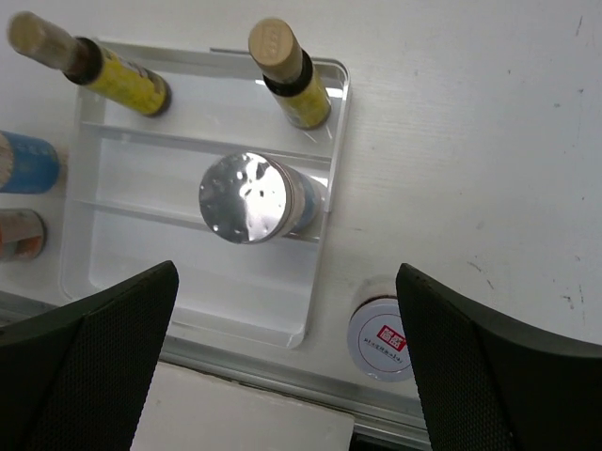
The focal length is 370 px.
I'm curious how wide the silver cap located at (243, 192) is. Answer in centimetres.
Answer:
I'd put it at 5.7 centimetres.
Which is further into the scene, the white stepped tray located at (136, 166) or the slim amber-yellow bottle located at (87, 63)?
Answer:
The farther one is the white stepped tray.
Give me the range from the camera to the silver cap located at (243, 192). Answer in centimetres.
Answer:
It's about 22.2 centimetres away.
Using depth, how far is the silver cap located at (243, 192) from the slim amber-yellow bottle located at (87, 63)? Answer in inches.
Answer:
Just about 6.9 inches.
